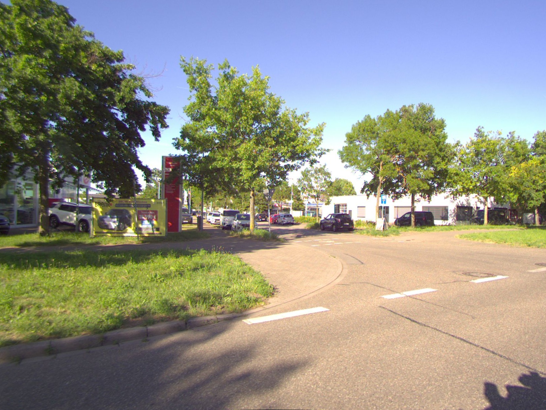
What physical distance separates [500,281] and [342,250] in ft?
21.5

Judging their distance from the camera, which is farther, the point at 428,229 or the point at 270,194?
the point at 428,229

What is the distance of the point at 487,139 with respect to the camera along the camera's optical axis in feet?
107

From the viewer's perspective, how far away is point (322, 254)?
12.4 m

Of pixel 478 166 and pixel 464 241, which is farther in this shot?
pixel 478 166

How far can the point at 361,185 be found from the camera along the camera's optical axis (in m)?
30.4

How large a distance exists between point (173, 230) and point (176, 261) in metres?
12.1

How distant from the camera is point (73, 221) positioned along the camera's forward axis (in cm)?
2204

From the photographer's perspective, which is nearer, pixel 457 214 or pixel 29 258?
pixel 29 258

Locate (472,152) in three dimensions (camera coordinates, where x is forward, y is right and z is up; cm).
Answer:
(3455, 2066, 518)

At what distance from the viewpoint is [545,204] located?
5219 cm

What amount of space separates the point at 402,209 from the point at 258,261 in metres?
46.5

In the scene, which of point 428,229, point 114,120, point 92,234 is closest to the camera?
point 92,234

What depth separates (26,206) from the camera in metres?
26.0

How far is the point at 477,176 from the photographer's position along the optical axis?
34.1 metres

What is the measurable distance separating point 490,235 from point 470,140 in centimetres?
1749

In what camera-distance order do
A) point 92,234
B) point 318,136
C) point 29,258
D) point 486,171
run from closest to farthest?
point 29,258 < point 92,234 < point 318,136 < point 486,171

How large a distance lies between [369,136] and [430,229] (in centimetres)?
848

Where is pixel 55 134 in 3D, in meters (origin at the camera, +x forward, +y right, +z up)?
(12.12, -7.75, 2.41)

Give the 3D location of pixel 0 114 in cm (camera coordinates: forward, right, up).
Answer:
(1168, -933, 296)

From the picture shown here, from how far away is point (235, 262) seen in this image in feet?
28.3

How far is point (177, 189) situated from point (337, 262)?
49.2 feet

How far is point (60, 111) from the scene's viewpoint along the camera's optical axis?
1367 centimetres
